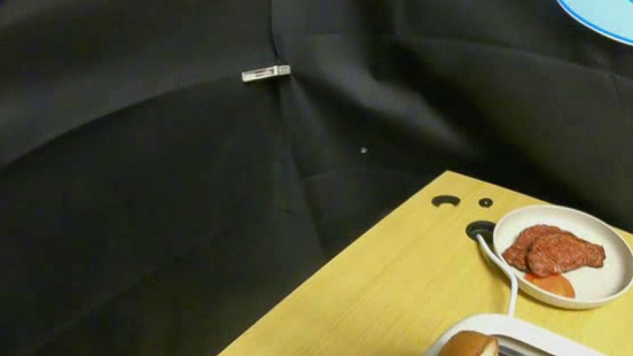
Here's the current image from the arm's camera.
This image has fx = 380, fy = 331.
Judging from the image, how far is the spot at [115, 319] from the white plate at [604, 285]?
Around 33.2 inches

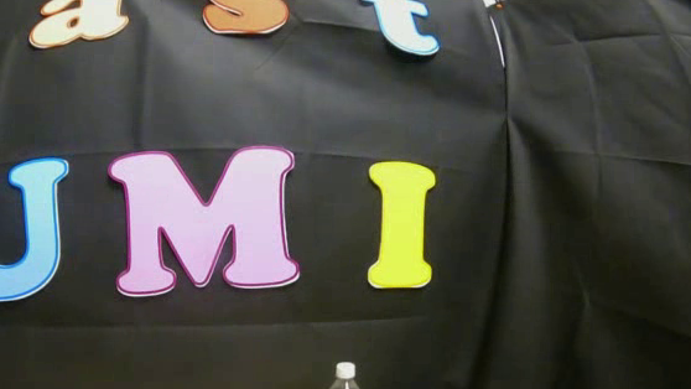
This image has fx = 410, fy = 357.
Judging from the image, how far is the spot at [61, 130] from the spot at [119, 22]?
Around 13.6 inches

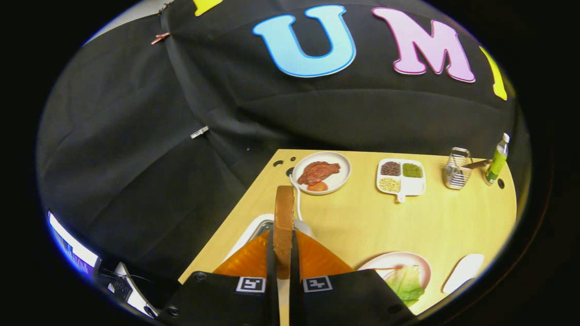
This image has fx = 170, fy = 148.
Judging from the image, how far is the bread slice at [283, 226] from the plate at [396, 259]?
Around 13.6 inches

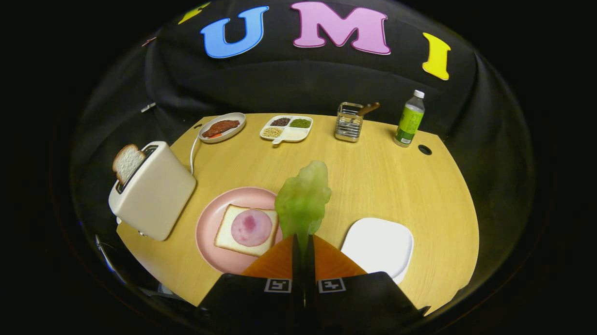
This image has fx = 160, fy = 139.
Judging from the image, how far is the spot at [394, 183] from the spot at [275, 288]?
Around 14.6 inches

